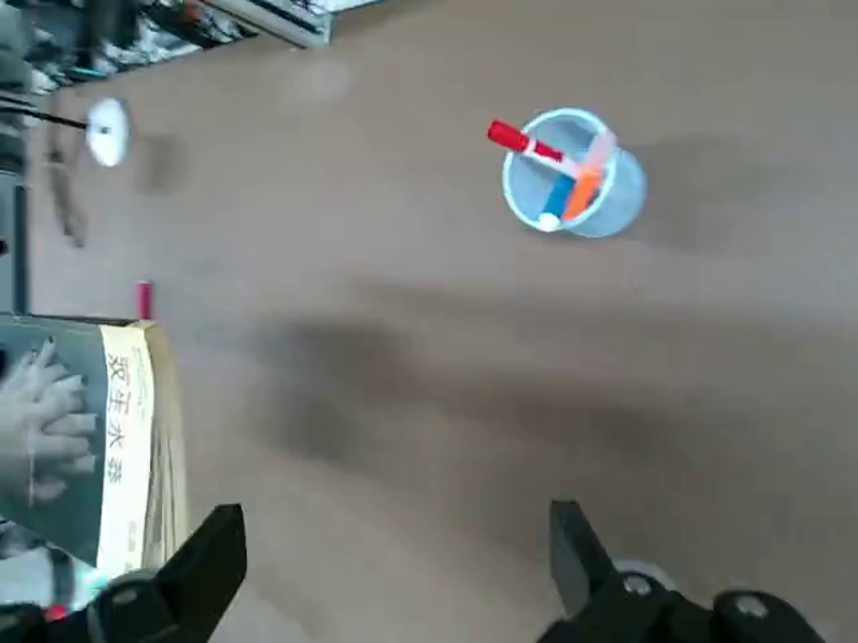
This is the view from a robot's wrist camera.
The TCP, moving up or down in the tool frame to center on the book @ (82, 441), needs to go 6 centimetres down.
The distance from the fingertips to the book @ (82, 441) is 34 centimetres.
